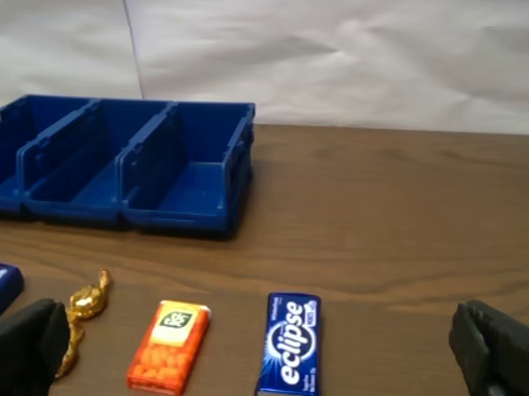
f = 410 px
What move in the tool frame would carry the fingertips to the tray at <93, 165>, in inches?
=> Left: 8.3 inches; down: 5.7 inches; forward: 13.9 inches
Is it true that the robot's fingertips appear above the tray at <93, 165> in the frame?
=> No
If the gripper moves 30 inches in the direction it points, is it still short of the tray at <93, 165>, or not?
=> No
